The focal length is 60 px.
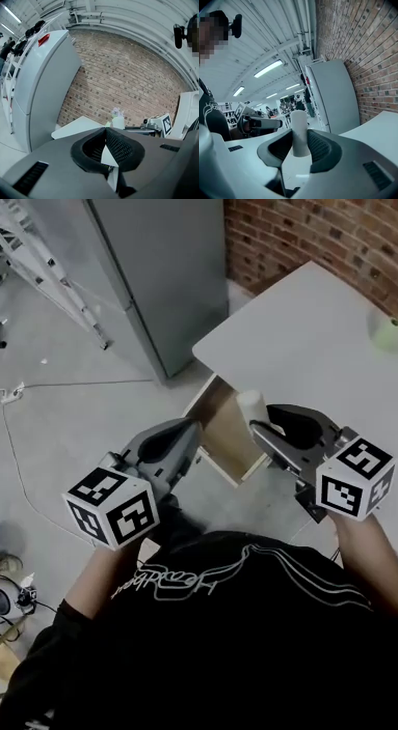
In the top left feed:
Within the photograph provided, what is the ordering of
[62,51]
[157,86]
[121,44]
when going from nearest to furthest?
1. [62,51]
2. [157,86]
3. [121,44]

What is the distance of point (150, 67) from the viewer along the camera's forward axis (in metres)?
0.874

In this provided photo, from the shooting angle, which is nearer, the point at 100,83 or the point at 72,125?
the point at 72,125

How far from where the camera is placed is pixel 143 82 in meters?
0.885

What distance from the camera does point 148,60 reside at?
881mm

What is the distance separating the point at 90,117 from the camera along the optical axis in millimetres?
947

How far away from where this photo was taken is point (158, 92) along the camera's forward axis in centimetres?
84.8

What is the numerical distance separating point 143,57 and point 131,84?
672 mm

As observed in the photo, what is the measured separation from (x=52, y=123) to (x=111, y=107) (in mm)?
978

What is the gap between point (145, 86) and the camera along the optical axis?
34.61 inches

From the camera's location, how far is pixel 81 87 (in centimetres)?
97.6

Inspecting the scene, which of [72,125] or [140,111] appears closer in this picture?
[72,125]

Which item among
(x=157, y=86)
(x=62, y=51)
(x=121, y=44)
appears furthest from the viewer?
(x=121, y=44)

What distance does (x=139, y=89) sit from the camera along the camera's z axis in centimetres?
89.0

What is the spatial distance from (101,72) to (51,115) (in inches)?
39.12

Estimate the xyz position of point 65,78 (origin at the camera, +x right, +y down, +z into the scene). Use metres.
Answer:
(-0.461, -0.270, 0.751)

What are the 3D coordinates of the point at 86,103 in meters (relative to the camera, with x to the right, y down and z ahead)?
(-0.201, 0.067, 0.960)

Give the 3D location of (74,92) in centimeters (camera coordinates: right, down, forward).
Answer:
(-42.0, -11.6, 98.4)

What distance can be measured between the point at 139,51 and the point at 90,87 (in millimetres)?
1260

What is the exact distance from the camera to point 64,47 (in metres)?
0.468

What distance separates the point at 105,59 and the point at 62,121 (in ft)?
4.316

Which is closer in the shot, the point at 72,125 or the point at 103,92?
the point at 72,125

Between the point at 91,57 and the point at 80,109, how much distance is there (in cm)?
93.1
